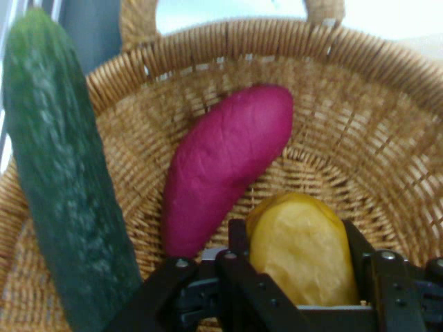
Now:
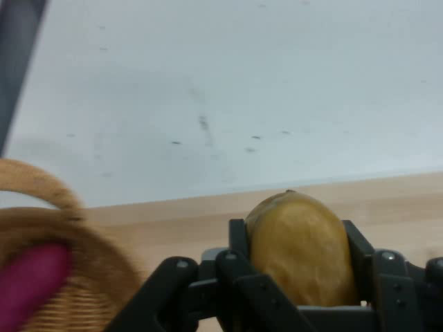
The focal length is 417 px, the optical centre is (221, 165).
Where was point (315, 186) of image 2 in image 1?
out of view
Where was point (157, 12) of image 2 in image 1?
out of view
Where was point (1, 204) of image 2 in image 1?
hidden
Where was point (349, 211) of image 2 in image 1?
out of view
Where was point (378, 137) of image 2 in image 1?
out of view
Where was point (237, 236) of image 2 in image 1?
on the gripper
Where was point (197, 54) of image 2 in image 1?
out of view
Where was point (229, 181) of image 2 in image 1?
out of view
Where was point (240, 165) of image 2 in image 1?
out of view
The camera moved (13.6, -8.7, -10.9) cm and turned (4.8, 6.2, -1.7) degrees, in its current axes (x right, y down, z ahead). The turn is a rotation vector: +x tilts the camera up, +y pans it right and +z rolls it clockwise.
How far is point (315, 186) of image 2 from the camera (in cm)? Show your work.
Match in image 1: out of view, so can't triangulate
Depth by eye ≈ 39.4 cm
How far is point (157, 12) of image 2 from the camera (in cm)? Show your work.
Match in image 1: out of view, so can't triangulate
Depth by eye ≈ 49.8 cm
